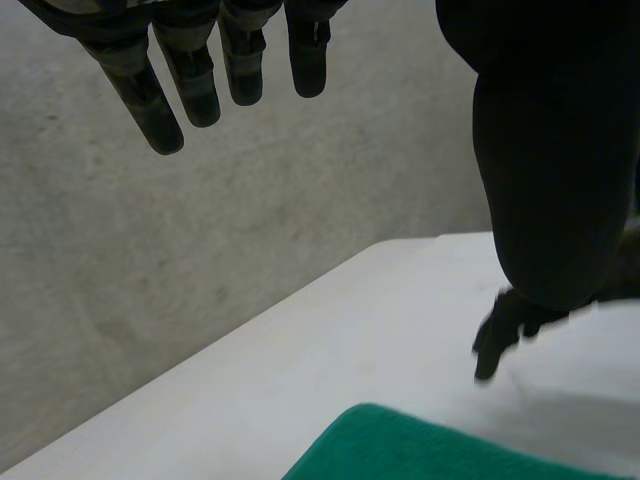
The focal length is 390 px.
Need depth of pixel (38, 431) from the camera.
539 millimeters.
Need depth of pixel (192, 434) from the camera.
447 millimeters.
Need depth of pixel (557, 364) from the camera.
365 millimeters.
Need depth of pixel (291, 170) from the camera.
832 millimeters.
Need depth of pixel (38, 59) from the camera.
552 millimeters.
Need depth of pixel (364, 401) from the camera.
404 millimeters.
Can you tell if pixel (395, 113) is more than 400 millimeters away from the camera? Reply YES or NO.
YES.
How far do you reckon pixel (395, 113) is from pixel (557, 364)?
839 millimeters.
